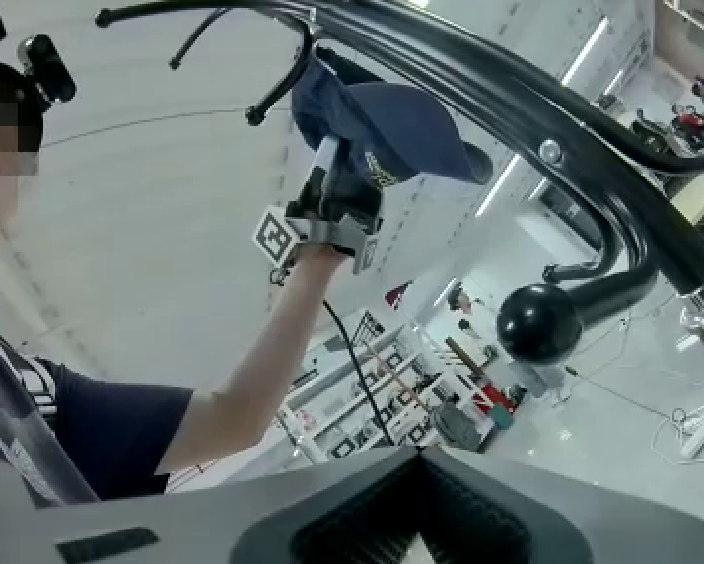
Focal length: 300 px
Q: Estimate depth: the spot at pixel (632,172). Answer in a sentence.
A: From the lens, the spot at pixel (632,172) is about 109 millimeters away.
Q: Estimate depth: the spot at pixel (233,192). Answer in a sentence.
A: From the lens, the spot at pixel (233,192) is about 2142 millimeters away.
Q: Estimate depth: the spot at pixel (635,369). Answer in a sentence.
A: From the lens, the spot at pixel (635,369) is about 1486 millimeters away.
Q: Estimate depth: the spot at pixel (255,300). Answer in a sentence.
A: From the lens, the spot at pixel (255,300) is about 3257 millimeters away.
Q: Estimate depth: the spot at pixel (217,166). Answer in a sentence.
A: From the lens, the spot at pixel (217,166) is about 1912 millimeters away.
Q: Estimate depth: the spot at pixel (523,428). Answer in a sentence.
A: From the lens, the spot at pixel (523,428) is about 2415 millimeters away.
